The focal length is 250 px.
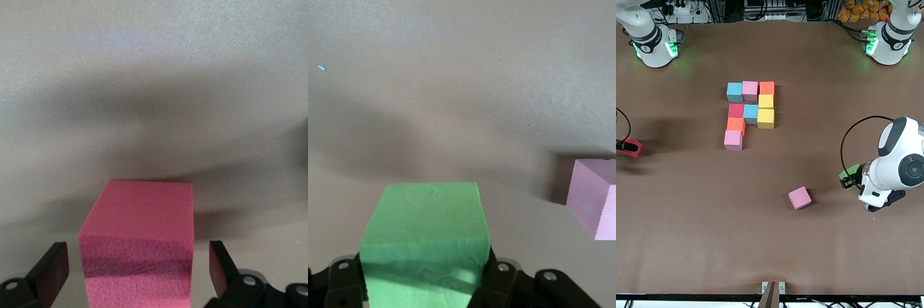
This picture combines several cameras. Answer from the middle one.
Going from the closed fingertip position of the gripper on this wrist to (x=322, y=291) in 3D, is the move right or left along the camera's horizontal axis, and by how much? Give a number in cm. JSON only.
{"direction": "left", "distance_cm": 3.7}

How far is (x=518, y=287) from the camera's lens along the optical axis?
0.352 ft

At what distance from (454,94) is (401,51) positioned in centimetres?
6.2

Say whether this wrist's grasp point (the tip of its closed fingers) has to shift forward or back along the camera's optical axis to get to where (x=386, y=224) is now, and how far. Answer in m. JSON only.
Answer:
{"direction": "back", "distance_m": 0.042}

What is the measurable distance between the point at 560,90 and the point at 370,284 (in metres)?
0.228

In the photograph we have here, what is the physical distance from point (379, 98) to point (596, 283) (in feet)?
1.194

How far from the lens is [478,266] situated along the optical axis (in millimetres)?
116

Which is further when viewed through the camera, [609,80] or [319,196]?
[319,196]

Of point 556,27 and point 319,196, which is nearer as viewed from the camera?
point 556,27

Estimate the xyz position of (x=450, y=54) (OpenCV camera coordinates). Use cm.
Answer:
(-1.1, -9.2, 22.9)

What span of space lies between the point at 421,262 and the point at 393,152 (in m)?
0.166

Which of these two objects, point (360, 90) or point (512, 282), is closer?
point (512, 282)

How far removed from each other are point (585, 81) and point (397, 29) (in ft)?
0.601

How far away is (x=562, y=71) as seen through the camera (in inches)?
9.49

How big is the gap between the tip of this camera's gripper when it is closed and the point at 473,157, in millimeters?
126

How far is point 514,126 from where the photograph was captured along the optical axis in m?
0.258

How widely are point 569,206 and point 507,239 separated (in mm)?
82

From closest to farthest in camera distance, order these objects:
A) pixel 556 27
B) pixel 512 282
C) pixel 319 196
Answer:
pixel 512 282 → pixel 556 27 → pixel 319 196

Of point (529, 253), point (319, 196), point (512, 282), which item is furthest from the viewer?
point (529, 253)

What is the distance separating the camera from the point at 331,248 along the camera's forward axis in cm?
30.2

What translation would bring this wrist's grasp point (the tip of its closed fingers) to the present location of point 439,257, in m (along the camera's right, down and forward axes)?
(0.011, -0.017, -0.051)

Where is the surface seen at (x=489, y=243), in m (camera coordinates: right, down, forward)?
(0.012, 0.041, 0.114)

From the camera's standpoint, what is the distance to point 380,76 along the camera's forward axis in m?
0.232

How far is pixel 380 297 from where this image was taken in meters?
0.114

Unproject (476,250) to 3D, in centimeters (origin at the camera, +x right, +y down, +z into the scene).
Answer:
(0.6, 4.4, 11.4)

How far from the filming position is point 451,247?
0.365ft

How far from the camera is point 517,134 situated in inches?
10.28
